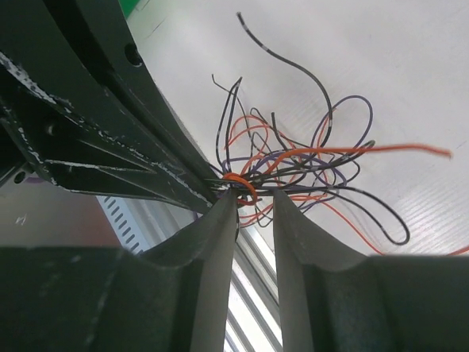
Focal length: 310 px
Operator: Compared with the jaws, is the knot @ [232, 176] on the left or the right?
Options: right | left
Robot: left
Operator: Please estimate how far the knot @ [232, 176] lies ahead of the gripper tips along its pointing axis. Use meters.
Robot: 0.014 m
